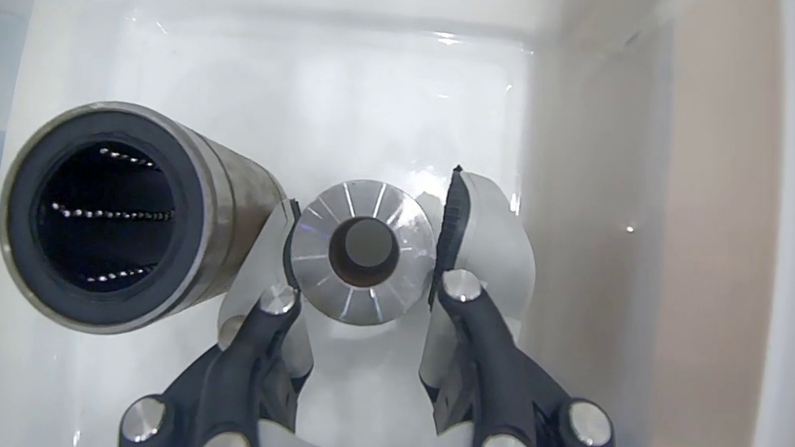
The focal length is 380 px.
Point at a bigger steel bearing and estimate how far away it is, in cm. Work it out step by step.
Pixel: (215, 185)
Opposite edges: (71, 327), (177, 123)
Apparent size = sqrt((177 - 71)**2 + (327 - 123)**2) = 230 px
Real size ~ 5.0 cm
Depth = focal length * real size / apparent size = 380 * 5.0 / 230 = 8.3 cm
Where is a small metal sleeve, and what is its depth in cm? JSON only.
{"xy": [333, 285], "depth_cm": 9.7}
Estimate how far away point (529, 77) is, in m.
0.152
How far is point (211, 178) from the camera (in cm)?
8.3
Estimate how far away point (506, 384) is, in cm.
6.9
